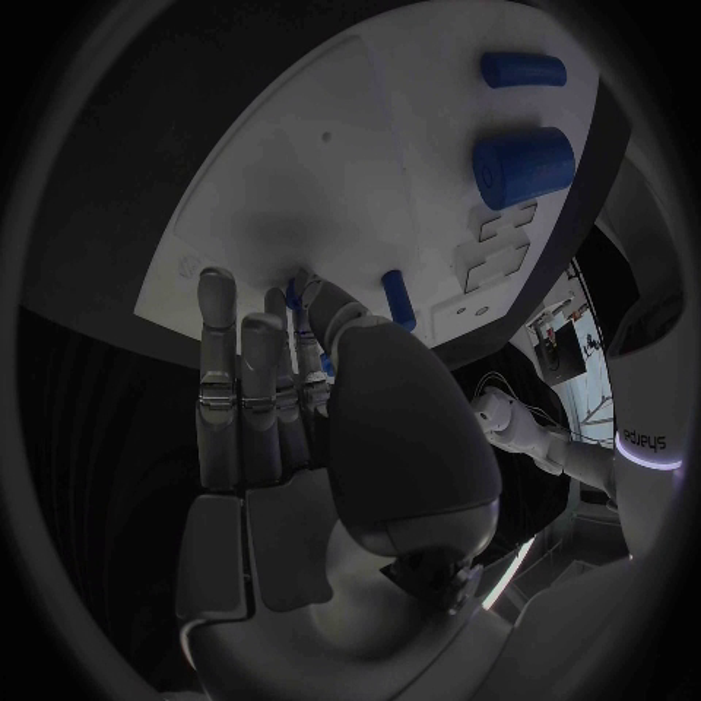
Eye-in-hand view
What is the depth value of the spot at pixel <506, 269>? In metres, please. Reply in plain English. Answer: The camera sees the spot at pixel <506, 269> at a depth of 0.147 m.
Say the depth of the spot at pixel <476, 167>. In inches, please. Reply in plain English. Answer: The spot at pixel <476, 167> is at a depth of 3.1 in.
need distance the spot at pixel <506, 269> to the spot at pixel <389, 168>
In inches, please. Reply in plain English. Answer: Measured in 3D, the distance from the spot at pixel <506, 269> to the spot at pixel <389, 168> is 6.1 in.
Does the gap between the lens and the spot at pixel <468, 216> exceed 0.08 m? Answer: yep
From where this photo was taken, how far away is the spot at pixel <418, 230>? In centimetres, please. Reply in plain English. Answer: The estimated depth of the spot at pixel <418, 230> from the camera is 12.3 cm.
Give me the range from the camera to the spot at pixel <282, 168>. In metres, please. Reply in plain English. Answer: The distance between the lens and the spot at pixel <282, 168> is 0.064 m.
